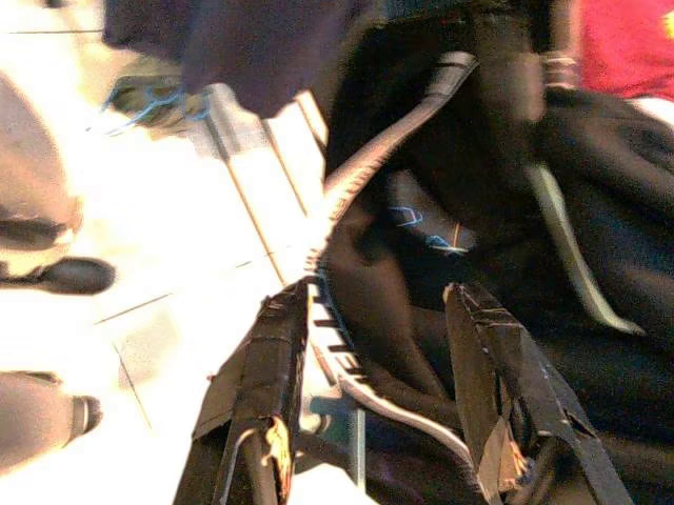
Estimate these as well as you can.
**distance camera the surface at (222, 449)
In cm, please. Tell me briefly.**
From the lens, the surface at (222, 449) is about 6.2 cm away.

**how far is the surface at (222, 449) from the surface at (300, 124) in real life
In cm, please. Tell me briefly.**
Going straight from the surface at (300, 124) to the surface at (222, 449) covers 94.1 cm.

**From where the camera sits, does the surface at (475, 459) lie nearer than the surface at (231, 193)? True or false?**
true

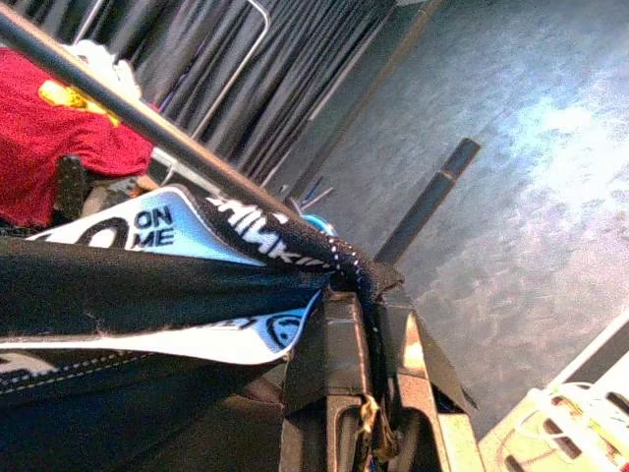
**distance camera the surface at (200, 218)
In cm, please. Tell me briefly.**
From the lens, the surface at (200, 218) is about 10.8 cm away.

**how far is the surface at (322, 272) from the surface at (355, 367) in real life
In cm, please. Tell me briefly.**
Going straight from the surface at (355, 367) to the surface at (322, 272) covers 3.5 cm.

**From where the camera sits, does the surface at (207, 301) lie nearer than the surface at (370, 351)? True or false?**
false

